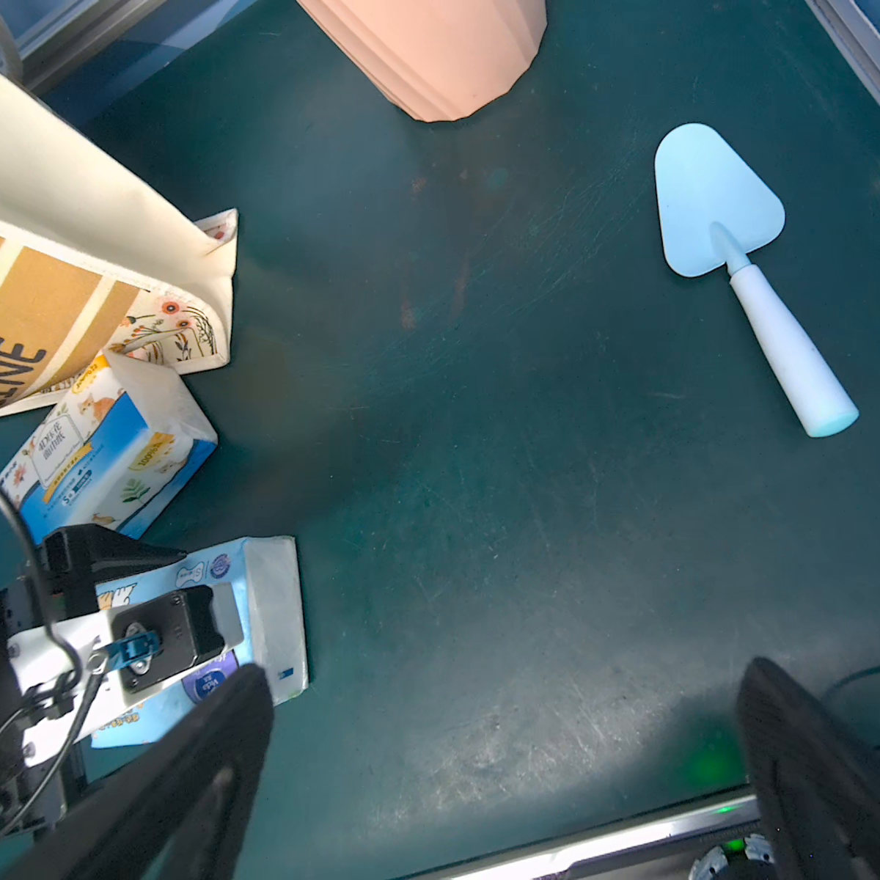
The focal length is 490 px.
Operator: A lid slides in horizontally and hides the blue-and-white tissue pack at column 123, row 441 only after hiding the pale blue trowel. From which side of the image does it enter: right or left?
Robot: right
Operator: To set a block down between the pale blue trowel and the blue-and-white tissue pack in the image, which side of the blue-and-white tissue pack should it go on, left or right?
Robot: right
Operator: Suppose the gripper picks items starting from the bottom of the frame and working up. Which of the blue-and-white tissue pack or the pale blue trowel does it pick first?
Robot: the blue-and-white tissue pack
